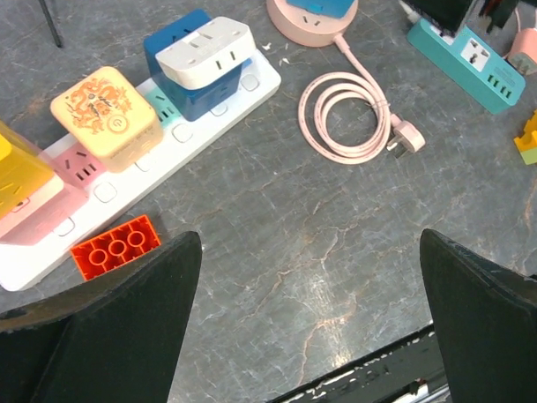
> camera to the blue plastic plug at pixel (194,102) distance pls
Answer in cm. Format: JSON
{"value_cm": 31.5}
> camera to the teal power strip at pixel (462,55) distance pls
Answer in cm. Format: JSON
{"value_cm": 46.0}
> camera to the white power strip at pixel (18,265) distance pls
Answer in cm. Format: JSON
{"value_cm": 29.8}
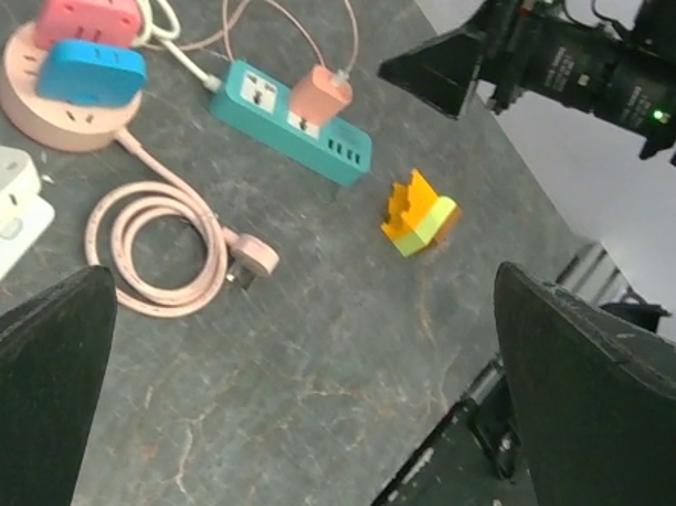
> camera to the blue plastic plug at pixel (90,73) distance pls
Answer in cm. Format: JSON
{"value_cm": 43.7}
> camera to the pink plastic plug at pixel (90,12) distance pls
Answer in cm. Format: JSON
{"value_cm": 45.3}
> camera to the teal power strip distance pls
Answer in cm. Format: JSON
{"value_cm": 57.3}
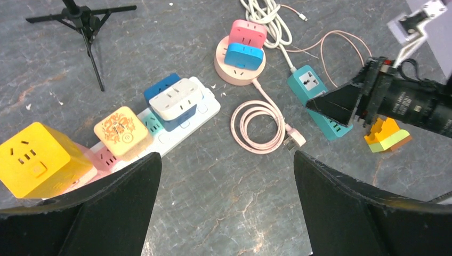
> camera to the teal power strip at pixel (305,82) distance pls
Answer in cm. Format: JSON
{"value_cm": 46.4}
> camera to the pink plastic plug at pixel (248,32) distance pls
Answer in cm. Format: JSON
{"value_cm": 40.5}
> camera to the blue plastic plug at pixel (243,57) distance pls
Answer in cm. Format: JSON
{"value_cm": 39.8}
